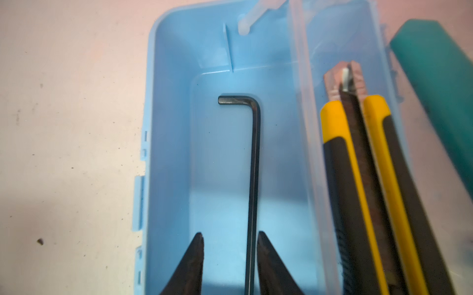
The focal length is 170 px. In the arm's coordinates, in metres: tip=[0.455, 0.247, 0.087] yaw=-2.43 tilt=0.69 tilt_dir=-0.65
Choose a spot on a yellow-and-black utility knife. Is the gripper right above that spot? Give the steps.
Yellow-and-black utility knife: at (358, 179)
Going straight down, the gripper lands at: (237, 217)
Offset right in the picture ≈ 0.064 m
Offset up in the picture ≈ 0.032 m
Picture right, in the arm's axes = (cos(yaw), sin(yaw)) = (cos(-2.43), sin(-2.43)) = (-0.757, -0.653)
Picture up, in the arm's axes = (-sin(yaw), cos(yaw)) = (0.653, -0.757)
Move = offset right · picture right + offset up · picture up = 0.064 · (-0.757, -0.653) + 0.032 · (0.653, -0.757) = (-0.028, -0.066) m
Goal = tip + move = (0.455, 0.247) + (-0.028, -0.066) = (0.427, 0.181) m
Distance to move = √((-0.028)² + (-0.066)²) = 0.072 m
Lined up (within 0.02 m)? 0.072 ≥ 0.02, so no
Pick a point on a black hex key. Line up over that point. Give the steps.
Black hex key: at (254, 165)
Going straight down, the gripper lands at: (237, 217)
Offset right in the picture ≈ 0.019 m
Offset up in the picture ≈ 0.047 m
Picture right, in the arm's axes = (cos(yaw), sin(yaw)) = (cos(-2.43), sin(-2.43)) = (-0.757, -0.653)
Picture up, in the arm's axes = (-sin(yaw), cos(yaw)) = (0.653, -0.757)
Move = offset right · picture right + offset up · picture up = 0.019 · (-0.757, -0.653) + 0.047 · (0.653, -0.757) = (0.016, -0.048) m
Goal = tip + move = (0.455, 0.247) + (0.016, -0.048) = (0.471, 0.199) m
Distance to move = √(0.016² + (-0.048)²) = 0.051 m
Lined up to begin with (within 0.02 m)? 0.051 ≥ 0.02, so no
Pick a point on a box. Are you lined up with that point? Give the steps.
Box: at (174, 127)
Going straight down, the gripper lands at: (237, 217)
Offset right in the picture ≈ -0.049 m
Offset up in the picture ≈ 0.075 m
Picture right, in the arm's axes = (cos(yaw), sin(yaw)) = (cos(-2.43), sin(-2.43)) = (-0.757, -0.653)
Picture up, in the arm's axes = (-sin(yaw), cos(yaw)) = (0.653, -0.757)
Move = offset right · picture right + offset up · picture up = -0.049 · (-0.757, -0.653) + 0.075 · (0.653, -0.757) = (0.086, -0.025) m
Goal = tip + move = (0.455, 0.247) + (0.086, -0.025) = (0.541, 0.222) m
Distance to move = √(0.086² + (-0.025)²) = 0.090 m
Lined up (within 0.02 m)? 0.090 ≥ 0.02, so no
